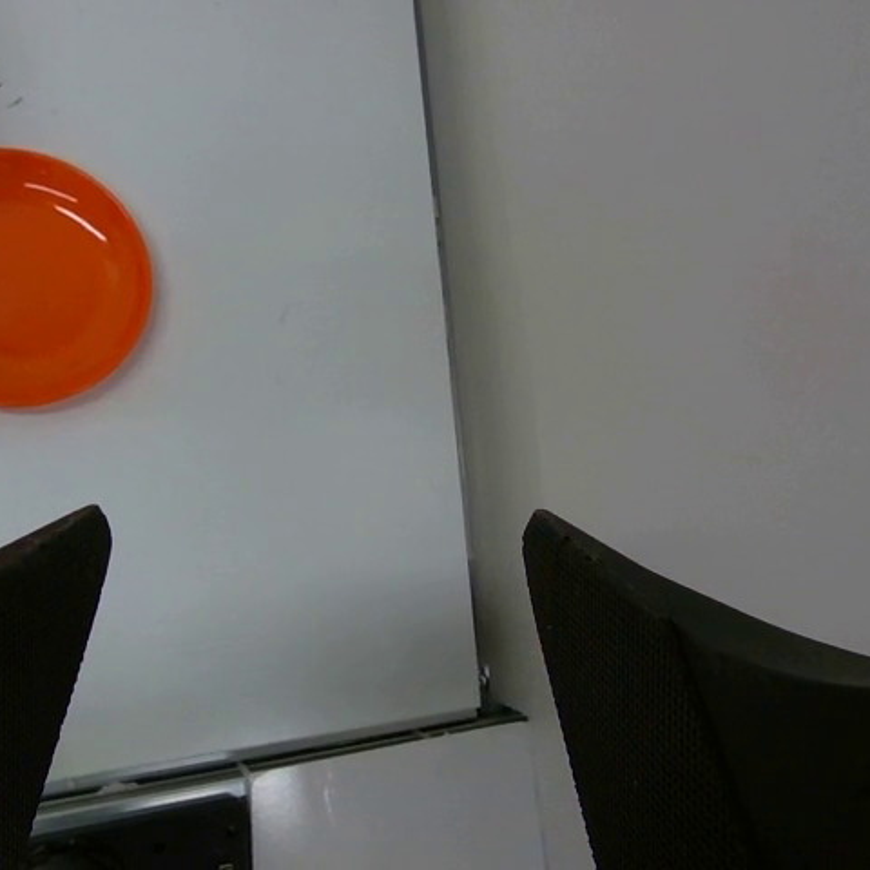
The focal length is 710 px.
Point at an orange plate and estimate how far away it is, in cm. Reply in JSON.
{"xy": [6, 272], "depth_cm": 40.2}
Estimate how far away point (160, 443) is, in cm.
42.1
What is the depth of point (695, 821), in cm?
7.6
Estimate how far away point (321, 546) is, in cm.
44.6
